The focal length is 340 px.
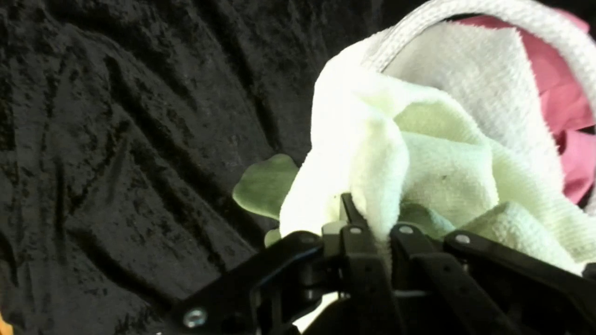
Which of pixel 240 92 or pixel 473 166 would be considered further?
pixel 240 92

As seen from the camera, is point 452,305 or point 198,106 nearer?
point 452,305

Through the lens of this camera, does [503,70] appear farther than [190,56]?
No

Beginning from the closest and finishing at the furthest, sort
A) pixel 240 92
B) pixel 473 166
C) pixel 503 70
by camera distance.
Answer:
pixel 473 166 < pixel 503 70 < pixel 240 92

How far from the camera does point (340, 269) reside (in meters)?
0.097

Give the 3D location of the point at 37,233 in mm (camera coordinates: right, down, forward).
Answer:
(-300, 73, 392)

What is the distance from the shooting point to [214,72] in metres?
0.299

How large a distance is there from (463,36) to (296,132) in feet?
0.461

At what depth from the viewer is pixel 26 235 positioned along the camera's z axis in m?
0.396

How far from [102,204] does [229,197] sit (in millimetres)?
149

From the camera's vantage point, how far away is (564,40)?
0.618ft

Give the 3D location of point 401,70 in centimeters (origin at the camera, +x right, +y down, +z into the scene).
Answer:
(7.0, -6.8, 23.3)

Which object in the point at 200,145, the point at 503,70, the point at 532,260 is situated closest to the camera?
the point at 532,260

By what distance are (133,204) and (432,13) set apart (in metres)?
0.318

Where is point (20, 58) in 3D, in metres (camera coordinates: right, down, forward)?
(-0.285, -0.114, 0.349)

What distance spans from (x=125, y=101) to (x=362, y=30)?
229 millimetres

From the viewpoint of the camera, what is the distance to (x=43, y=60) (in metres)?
0.342

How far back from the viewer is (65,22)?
327 mm

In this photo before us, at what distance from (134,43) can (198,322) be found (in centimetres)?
30.4

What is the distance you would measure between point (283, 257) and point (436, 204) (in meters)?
0.074

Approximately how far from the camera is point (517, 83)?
0.184 m

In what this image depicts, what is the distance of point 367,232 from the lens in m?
0.129

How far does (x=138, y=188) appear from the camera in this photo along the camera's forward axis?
0.346m
